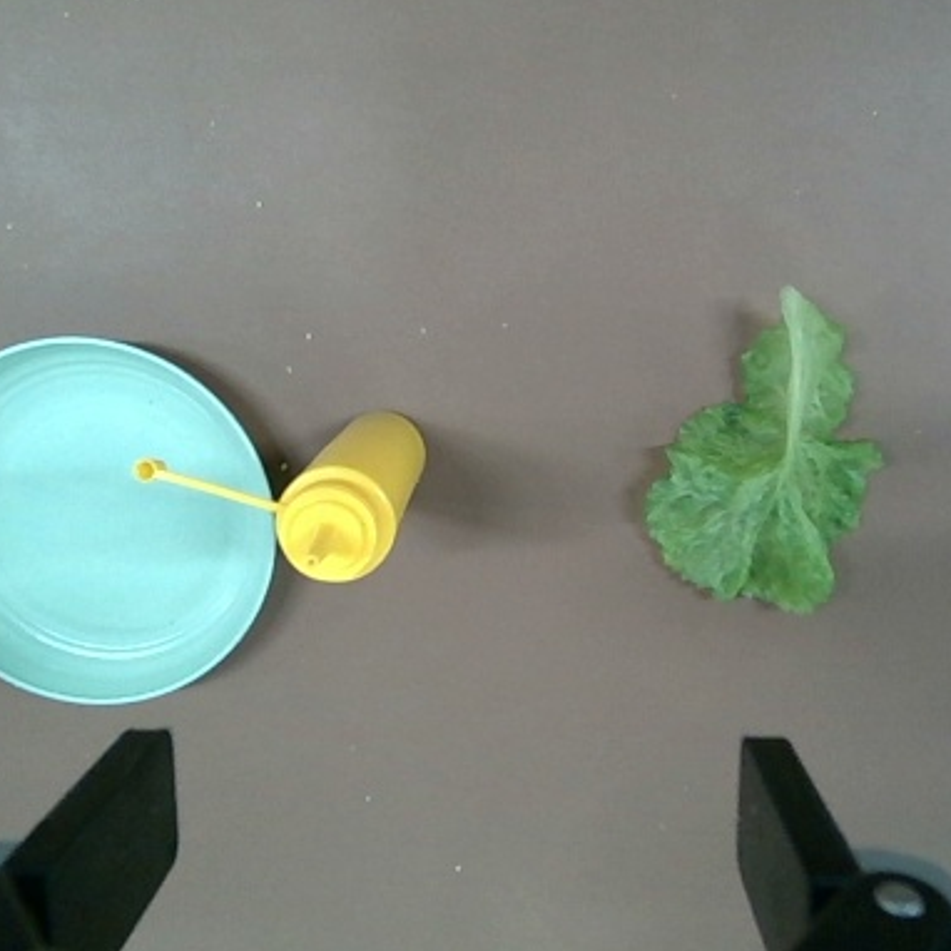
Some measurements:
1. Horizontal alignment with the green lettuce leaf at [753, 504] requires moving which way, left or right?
right
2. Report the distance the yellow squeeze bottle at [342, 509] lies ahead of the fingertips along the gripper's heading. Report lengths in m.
0.21
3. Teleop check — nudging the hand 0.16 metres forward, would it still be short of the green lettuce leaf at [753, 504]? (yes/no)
yes
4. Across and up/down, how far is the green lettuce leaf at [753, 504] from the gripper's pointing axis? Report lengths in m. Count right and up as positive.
0.13, -0.03
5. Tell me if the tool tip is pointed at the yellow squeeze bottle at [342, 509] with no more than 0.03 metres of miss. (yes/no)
no
